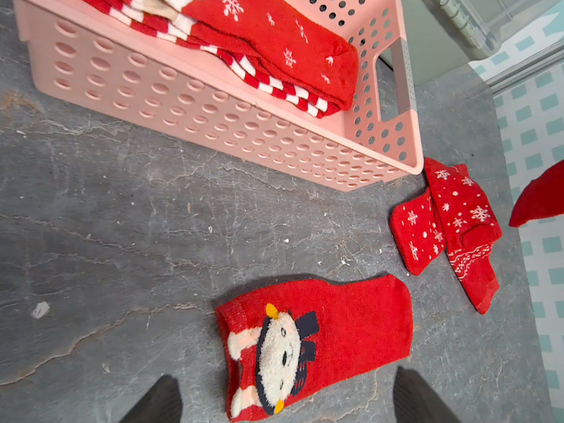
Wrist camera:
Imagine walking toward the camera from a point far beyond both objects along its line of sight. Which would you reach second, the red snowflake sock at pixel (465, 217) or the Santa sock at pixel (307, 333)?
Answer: the Santa sock
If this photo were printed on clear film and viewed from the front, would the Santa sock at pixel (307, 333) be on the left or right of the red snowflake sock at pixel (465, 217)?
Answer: left
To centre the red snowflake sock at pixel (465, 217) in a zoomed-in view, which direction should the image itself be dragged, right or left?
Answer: left
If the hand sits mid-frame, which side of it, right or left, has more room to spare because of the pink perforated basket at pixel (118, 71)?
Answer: right
